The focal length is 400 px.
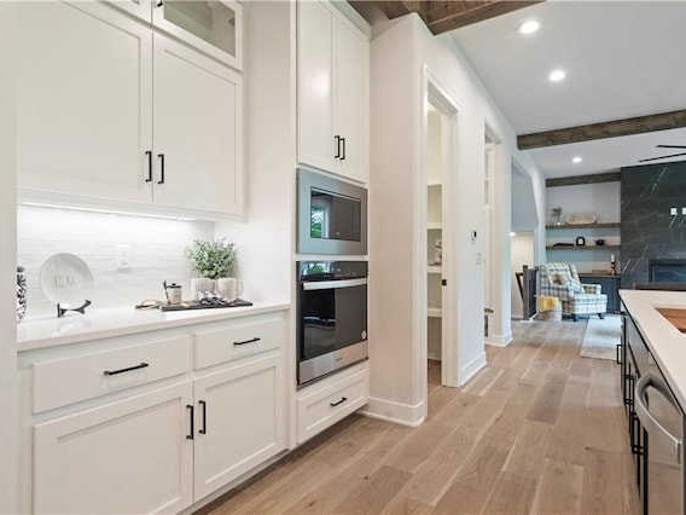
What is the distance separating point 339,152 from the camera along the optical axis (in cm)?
240

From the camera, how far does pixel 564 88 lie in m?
4.24

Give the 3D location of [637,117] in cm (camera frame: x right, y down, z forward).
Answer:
(386, -183, 504)

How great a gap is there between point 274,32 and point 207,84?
0.46m

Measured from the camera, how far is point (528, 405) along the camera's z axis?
9.63ft

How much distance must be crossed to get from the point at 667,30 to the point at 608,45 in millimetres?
412

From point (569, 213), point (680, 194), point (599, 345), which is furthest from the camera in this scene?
point (569, 213)

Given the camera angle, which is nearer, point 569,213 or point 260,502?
point 260,502

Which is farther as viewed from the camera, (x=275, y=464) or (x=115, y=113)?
(x=275, y=464)

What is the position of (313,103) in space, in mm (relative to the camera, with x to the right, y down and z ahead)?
(-161, -853, 2205)

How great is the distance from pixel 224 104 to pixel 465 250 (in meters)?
2.32

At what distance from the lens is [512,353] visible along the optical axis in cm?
452

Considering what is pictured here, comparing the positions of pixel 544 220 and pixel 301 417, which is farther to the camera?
pixel 544 220

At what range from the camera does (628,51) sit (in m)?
3.44

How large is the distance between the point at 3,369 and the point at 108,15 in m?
1.41

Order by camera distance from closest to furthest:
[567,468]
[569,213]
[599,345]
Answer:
[567,468] → [599,345] → [569,213]

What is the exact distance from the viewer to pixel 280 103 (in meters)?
2.10

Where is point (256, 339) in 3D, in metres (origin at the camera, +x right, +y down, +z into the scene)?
(-0.40, 0.38, 1.89)

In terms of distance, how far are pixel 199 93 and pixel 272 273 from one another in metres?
0.97

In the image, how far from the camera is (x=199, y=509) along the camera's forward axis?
173 centimetres

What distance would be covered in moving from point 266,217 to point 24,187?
1.00 metres

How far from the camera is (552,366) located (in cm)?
397

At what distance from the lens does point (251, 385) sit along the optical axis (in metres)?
1.87
